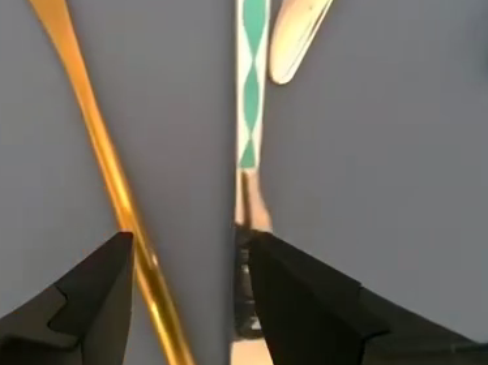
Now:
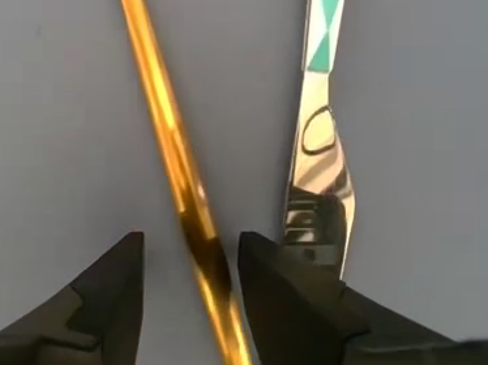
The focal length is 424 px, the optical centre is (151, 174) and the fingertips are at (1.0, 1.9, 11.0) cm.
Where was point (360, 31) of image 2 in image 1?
[280, 149]
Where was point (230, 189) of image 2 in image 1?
[181, 263]
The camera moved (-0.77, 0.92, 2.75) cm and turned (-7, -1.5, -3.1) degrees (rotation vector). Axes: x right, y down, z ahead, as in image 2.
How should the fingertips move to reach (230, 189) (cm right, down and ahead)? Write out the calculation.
Same point in image 1: (181, 263)
Lens distortion: small
Without the rotation = (181, 263) rotated by (7, 1.5, 3.1) degrees = (188, 212)
Shift in x = 188 - 230 = -42 px
Pixels from centre = 188 - 151 = 37 px
Depth = (focal length * move right - pixels from centre * move ahead) / shift = (424 * (-0.77) - 37 * 2.75) / (-42) = (-326.48 - 101.75) / (-42) = -428.23 / (-42) = 10.2 cm
Right of the camera = (x - centre x) * depth / focal length = (230 - 151) * 10.2 / 424 = 1.9 cm
Down from the camera = (y - centre y) * depth / focal length = (189 - 174) * 10.2 / 424 = 0.4 cm
From the fingertips = (right, down, depth) - fingertips = (1.9, 0.4, 10.2) - (1.0, 1.9, 11.0) = (0.9, -1.5, -0.8) cm
Would closing now pinch that exact spot? maybe
